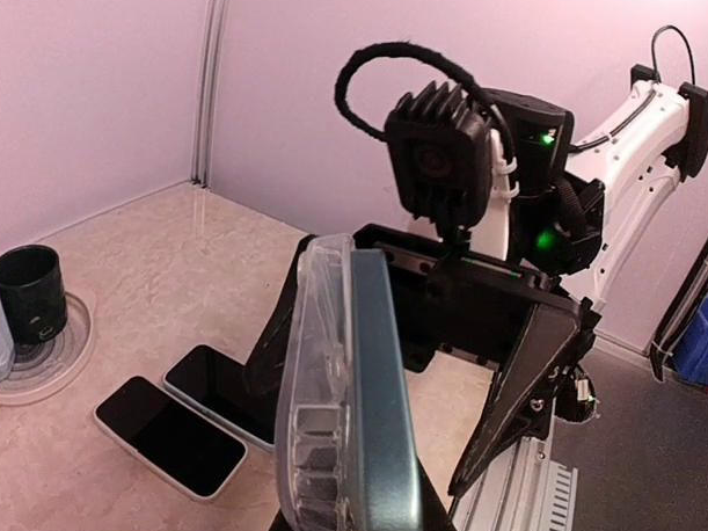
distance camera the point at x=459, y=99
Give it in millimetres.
approximately 133 millimetres
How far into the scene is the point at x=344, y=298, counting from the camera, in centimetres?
approximately 7.6 centimetres
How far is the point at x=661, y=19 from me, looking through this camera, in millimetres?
approximately 399 millimetres
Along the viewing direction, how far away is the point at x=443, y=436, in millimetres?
approximately 413 millimetres
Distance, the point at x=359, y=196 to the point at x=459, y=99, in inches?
approximately 24.7 inches
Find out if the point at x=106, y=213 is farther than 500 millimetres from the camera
yes
